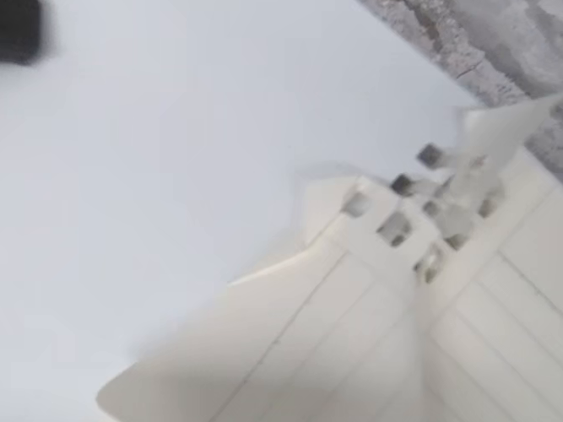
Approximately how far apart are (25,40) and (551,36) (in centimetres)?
16.9

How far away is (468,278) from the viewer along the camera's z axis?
6.69 inches

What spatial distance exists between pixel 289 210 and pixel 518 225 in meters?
0.068

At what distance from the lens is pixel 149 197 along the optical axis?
0.500 ft

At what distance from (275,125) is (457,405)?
3.42 inches

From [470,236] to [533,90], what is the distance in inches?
2.21

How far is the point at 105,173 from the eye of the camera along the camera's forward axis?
153mm

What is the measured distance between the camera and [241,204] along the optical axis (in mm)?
157

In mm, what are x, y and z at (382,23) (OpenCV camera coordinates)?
(29, -55, 203)

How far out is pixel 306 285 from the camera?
0.487ft

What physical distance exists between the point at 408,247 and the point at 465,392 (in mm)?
38

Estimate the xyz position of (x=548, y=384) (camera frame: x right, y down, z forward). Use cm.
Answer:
(6.8, 4.4, 16.3)

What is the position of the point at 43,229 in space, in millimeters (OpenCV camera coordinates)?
(-64, 4, 142)

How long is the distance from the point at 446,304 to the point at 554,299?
31mm

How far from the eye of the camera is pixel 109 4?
0.181 metres

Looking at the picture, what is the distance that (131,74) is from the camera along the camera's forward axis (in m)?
0.170

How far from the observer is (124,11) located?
181mm

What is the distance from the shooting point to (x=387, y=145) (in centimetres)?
18.0
